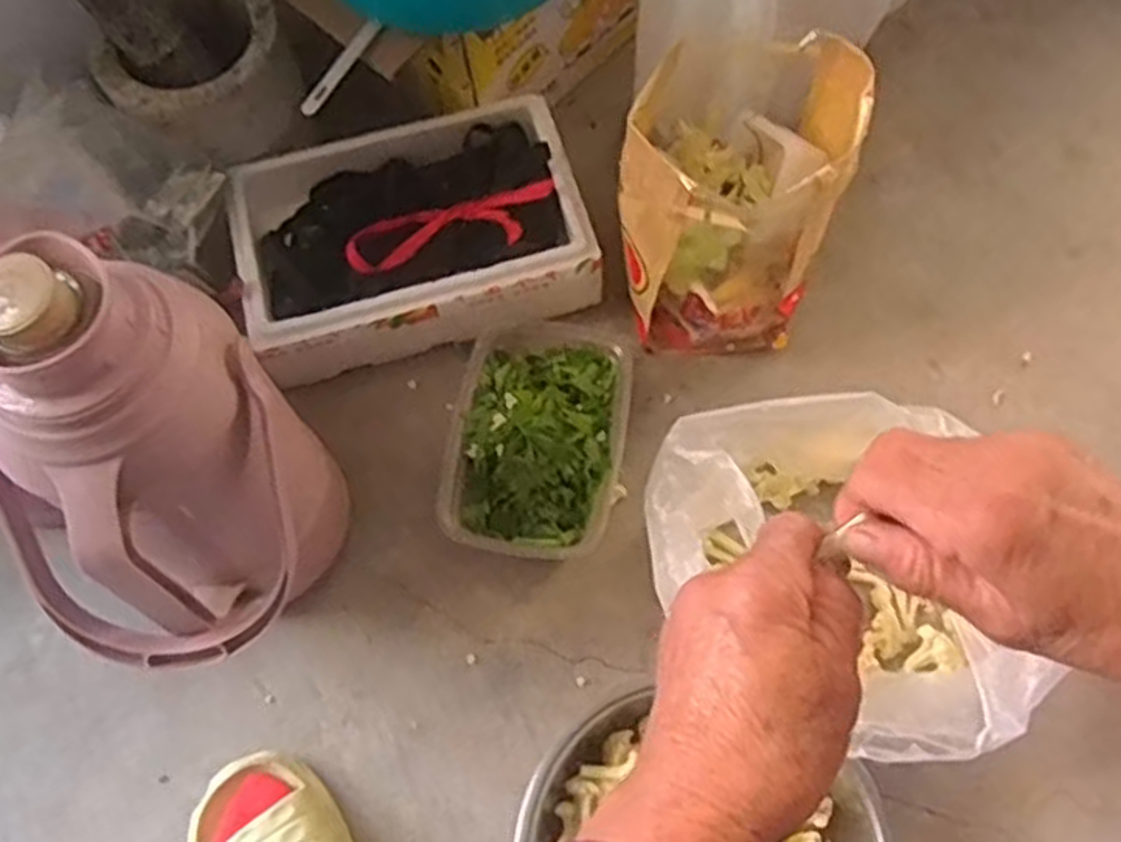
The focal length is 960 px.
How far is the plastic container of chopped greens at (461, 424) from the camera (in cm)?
81.9
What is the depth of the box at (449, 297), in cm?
87.3
